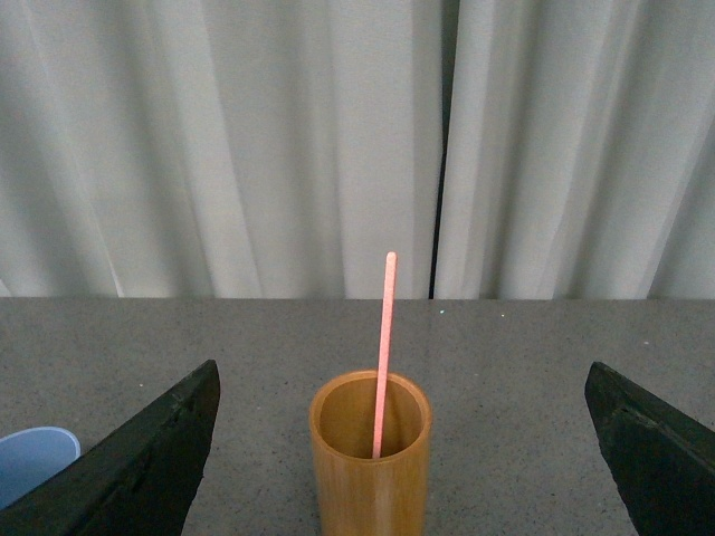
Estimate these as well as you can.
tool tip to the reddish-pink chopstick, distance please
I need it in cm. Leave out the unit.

20.9

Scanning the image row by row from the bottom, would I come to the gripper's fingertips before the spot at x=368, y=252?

yes

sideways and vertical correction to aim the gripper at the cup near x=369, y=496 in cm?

left 0.2, then down 18.3

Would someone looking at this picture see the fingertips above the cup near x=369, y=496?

yes

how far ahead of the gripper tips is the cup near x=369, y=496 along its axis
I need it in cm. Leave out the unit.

9.0

